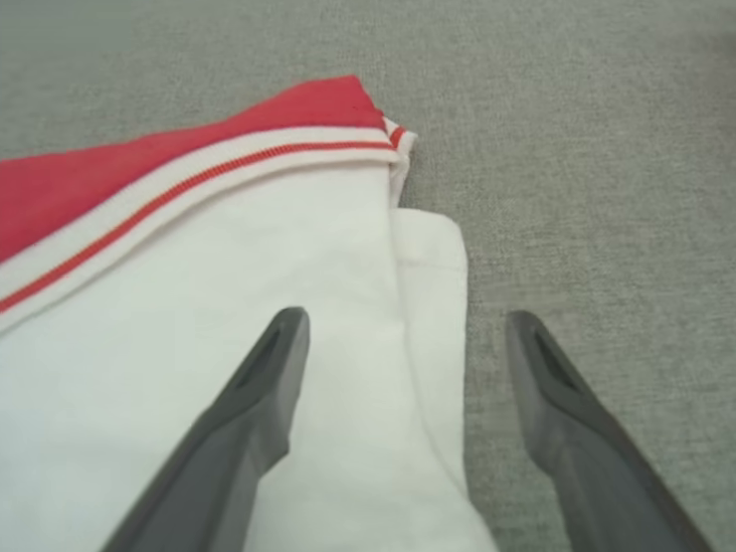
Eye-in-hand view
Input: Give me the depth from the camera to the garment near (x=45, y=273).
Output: Approximately 0.129 m
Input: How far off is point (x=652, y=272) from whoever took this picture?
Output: Approximately 0.127 m
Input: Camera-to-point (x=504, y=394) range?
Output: Approximately 0.113 m
